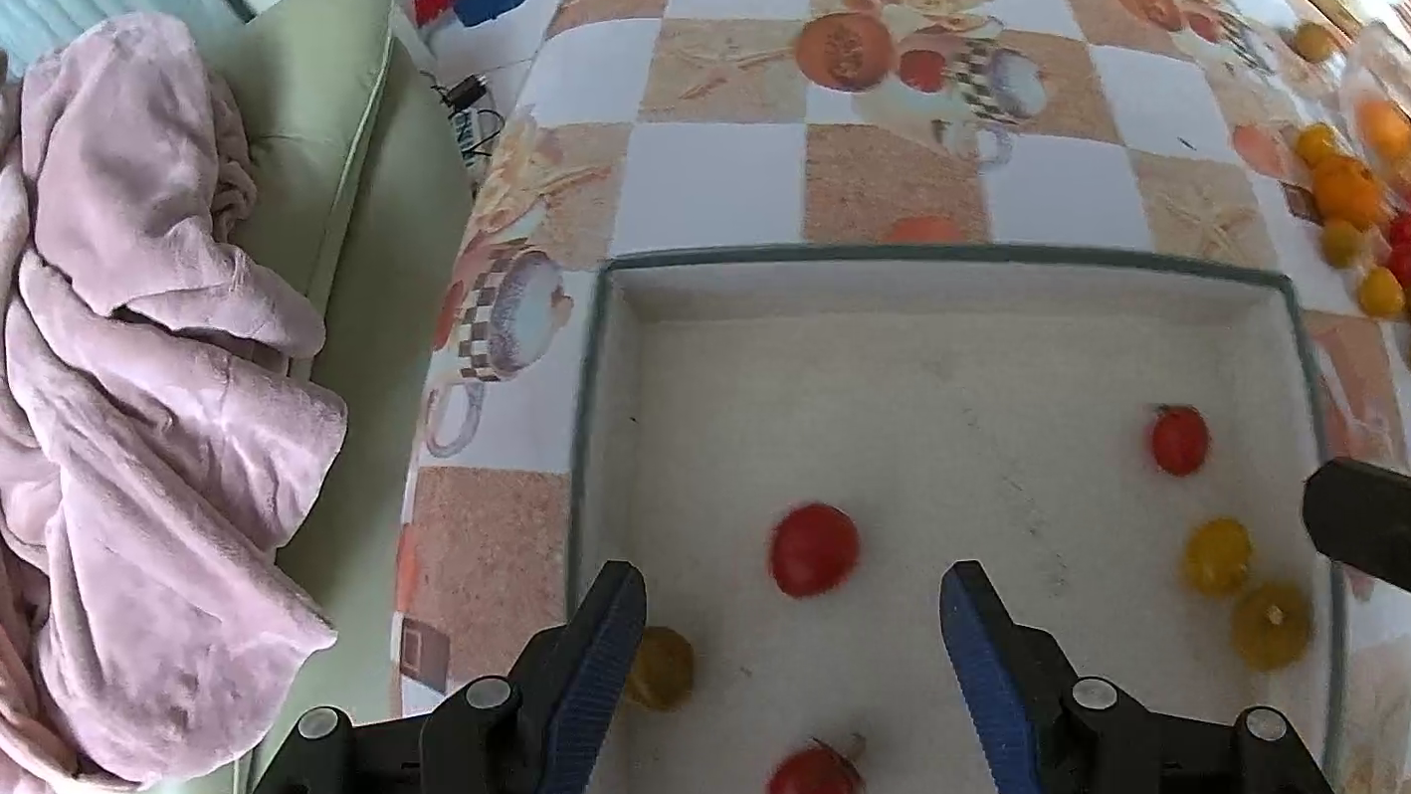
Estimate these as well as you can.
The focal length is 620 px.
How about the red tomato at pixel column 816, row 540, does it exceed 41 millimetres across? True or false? false
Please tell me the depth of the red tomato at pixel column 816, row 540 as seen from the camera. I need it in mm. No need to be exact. 145 millimetres
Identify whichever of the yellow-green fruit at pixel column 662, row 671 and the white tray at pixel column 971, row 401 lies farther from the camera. the white tray
